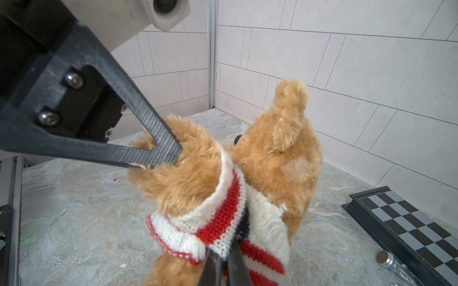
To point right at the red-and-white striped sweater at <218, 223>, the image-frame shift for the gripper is up.
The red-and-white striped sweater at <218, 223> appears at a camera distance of 7.9 cm.
